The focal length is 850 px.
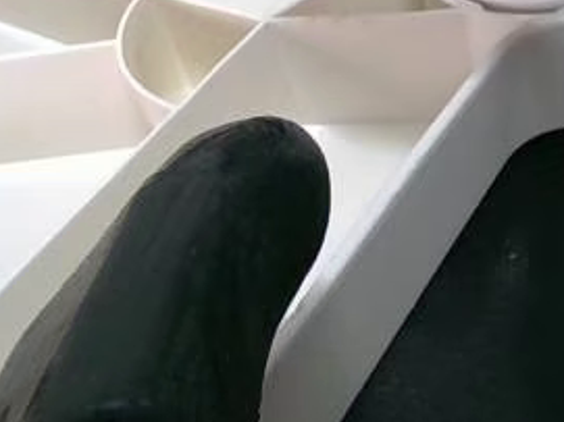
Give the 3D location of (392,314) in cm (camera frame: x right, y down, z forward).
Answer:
(1.9, 1.7, 14.8)

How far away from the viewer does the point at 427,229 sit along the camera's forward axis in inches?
5.77

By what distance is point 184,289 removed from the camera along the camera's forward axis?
0.228ft

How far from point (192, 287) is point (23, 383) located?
13 millimetres

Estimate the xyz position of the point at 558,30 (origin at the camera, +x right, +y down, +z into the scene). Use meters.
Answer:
(0.050, -0.033, 0.149)

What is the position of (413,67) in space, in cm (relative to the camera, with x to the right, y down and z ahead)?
(2.5, -2.8, 16.3)

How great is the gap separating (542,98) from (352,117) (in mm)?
38

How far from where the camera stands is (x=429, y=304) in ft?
0.514

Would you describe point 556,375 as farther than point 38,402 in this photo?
Yes

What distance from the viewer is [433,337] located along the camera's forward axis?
15.2 cm

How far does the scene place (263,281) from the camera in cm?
8.2

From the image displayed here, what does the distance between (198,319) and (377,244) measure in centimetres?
6.7

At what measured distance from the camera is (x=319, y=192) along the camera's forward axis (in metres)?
0.101

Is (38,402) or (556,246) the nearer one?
(38,402)

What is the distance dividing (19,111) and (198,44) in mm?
40

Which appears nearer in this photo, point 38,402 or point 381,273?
point 38,402

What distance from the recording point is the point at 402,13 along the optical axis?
0.156 metres

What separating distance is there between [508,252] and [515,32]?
0.135ft

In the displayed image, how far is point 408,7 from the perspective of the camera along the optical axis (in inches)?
6.51

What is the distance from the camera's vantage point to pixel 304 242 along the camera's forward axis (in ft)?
0.315
